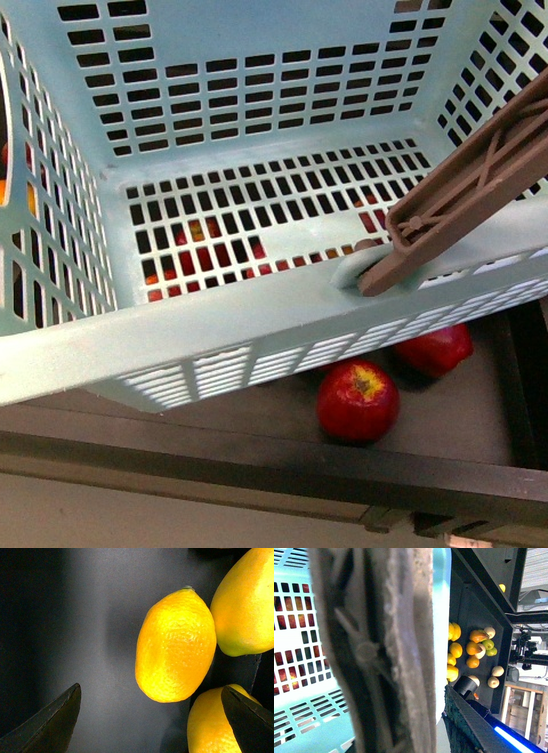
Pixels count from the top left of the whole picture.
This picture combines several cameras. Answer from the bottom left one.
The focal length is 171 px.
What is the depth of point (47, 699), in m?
0.182
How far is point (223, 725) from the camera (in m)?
0.115
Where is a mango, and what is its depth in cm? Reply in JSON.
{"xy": [244, 603], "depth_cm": 10.0}
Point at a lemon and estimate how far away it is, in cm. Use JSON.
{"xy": [176, 646], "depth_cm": 10.1}
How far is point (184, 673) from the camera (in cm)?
10.5
